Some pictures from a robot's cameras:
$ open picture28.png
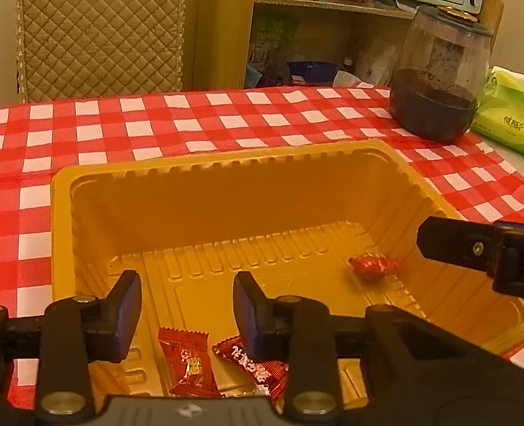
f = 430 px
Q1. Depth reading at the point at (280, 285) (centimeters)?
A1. 30.7

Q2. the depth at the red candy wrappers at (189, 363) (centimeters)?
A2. 22.2

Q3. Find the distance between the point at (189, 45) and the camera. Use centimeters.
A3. 124.0

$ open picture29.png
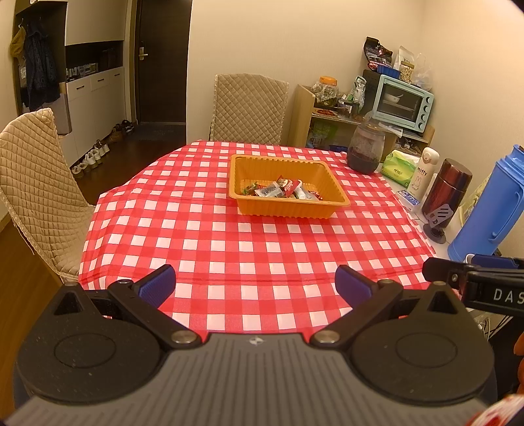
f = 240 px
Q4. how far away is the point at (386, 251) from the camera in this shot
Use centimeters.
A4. 50.2

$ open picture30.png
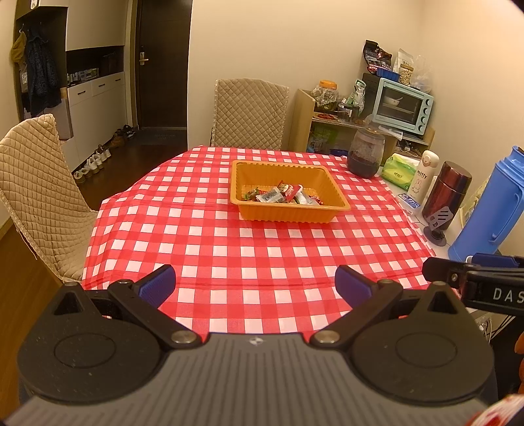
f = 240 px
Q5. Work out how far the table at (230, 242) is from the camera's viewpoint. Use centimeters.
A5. 49.6

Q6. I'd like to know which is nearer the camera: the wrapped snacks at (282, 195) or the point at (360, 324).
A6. point at (360, 324)

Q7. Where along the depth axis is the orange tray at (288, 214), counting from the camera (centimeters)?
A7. 54.4

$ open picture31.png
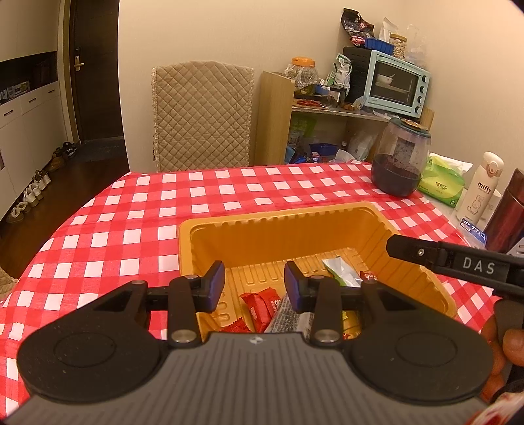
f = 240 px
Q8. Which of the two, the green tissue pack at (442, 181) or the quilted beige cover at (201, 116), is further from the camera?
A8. quilted beige cover

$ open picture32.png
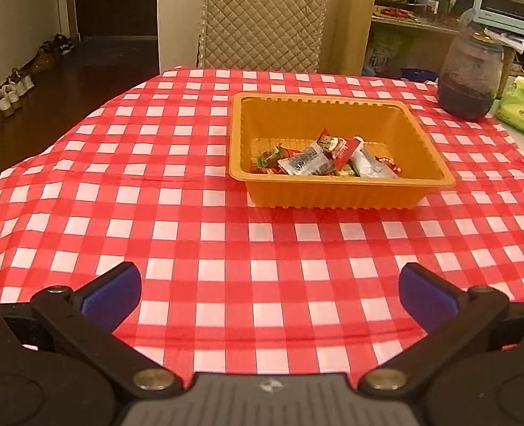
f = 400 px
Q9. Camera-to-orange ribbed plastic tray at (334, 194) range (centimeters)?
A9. 46.0

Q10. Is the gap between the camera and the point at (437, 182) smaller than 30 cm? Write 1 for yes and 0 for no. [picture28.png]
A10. 0

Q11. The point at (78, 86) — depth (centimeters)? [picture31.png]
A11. 200.4

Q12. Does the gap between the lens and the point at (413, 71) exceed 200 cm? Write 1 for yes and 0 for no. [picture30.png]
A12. 0

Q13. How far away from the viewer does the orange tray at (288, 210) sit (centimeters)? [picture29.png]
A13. 54.1

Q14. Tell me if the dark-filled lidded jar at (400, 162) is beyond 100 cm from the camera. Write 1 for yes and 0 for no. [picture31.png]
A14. 0

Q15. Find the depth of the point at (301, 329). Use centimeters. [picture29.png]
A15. 34.1

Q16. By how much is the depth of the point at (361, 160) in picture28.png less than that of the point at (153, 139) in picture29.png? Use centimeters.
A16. 232.8

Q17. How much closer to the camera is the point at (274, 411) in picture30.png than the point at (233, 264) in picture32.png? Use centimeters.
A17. 38.1

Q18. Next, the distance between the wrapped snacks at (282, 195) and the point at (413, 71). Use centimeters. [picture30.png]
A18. 137.2

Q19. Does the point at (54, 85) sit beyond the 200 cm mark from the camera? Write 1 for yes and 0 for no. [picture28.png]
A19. 0

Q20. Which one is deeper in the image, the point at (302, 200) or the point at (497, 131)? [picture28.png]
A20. point at (497, 131)

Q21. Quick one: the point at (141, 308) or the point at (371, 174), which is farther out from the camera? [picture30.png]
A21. point at (371, 174)

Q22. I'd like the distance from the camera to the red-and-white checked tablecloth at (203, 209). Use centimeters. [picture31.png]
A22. 39.4

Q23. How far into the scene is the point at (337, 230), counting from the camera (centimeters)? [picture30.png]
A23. 56.0

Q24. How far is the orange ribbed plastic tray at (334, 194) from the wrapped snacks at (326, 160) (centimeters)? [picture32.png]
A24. 8.0

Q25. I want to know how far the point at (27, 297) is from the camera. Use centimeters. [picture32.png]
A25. 35.4

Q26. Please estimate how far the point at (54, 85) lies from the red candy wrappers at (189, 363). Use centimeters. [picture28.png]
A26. 94.0

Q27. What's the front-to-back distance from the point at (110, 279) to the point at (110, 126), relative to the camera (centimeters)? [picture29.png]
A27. 211.9

